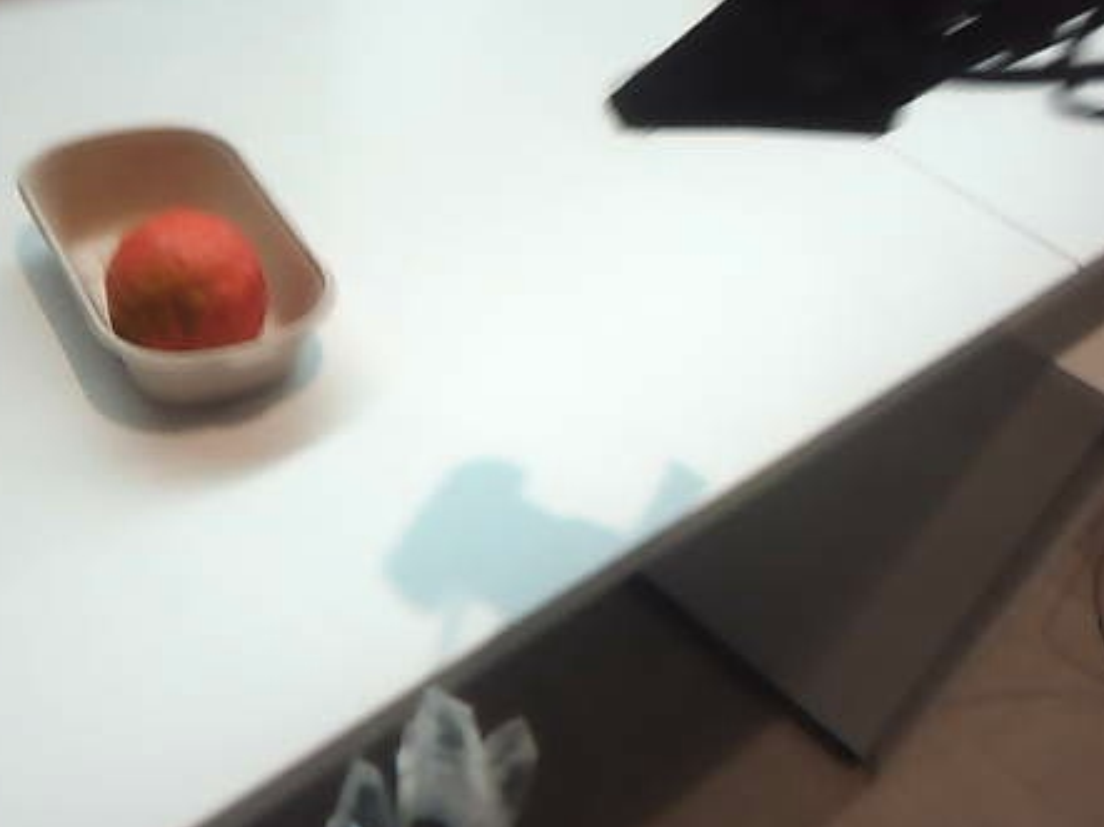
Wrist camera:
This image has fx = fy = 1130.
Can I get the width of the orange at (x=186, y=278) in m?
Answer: 0.07
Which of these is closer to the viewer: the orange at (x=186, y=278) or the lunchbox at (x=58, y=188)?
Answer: orange
